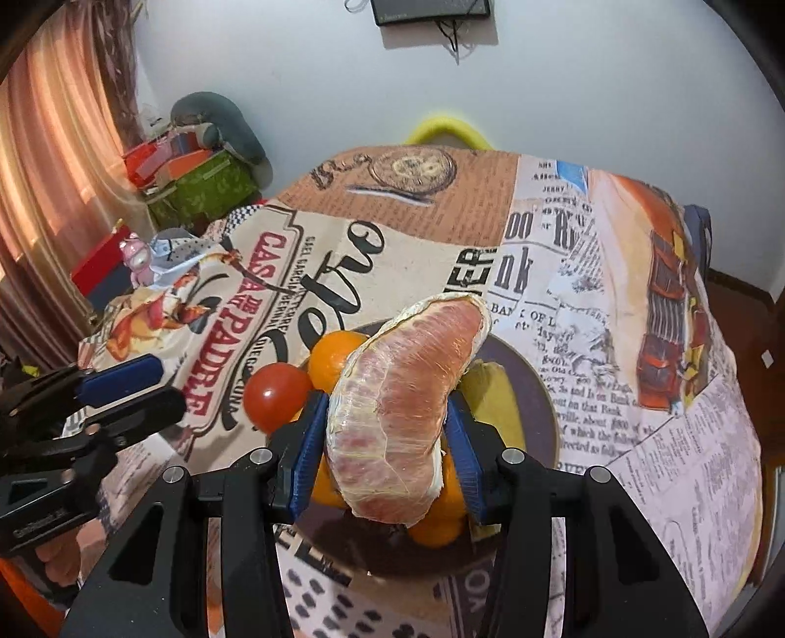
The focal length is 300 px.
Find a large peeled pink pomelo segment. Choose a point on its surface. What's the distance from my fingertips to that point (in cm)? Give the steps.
Where the fingertips would meet: at (386, 408), depth: about 12.9 cm
Large peeled pink pomelo segment: at (388, 402), depth: about 10.4 cm
Ahead = object depth - fingertip depth = 10.4 - 12.9 = -2.5 cm
Right of the fingertips: about 0.1 cm
Down from the fingertips: about -0.9 cm
Straight-line distance = sqrt(ahead^2 + right^2 + down^2) = sqrt((-2.5)^2 + 0.1^2 + (-0.9)^2) = 2.7 cm
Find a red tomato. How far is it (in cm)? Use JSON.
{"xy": [276, 390], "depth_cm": 16.7}
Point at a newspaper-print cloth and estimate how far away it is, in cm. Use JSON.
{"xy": [582, 264], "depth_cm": 25.8}
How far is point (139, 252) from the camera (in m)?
0.658
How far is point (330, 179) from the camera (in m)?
0.409
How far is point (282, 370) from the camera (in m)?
0.176
